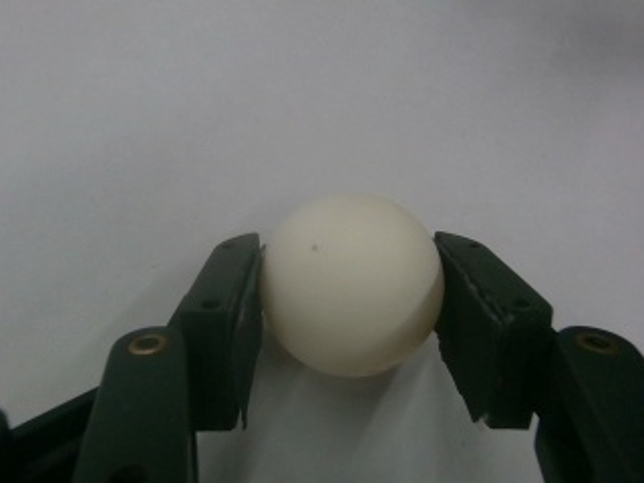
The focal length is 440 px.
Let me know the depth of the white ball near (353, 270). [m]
0.071 meters from the camera.
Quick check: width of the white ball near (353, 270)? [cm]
roughly 3.5 centimeters
